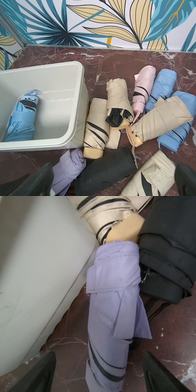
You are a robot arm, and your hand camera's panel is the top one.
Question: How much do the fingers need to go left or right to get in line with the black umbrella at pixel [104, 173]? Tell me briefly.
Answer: About 2.5 cm left, I think.

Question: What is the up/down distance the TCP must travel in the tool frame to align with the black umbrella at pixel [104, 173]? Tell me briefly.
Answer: That's 20.5 cm down, gripper frame.

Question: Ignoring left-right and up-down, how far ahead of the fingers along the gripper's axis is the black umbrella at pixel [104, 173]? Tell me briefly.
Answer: The black umbrella at pixel [104, 173]: 13.7 cm.

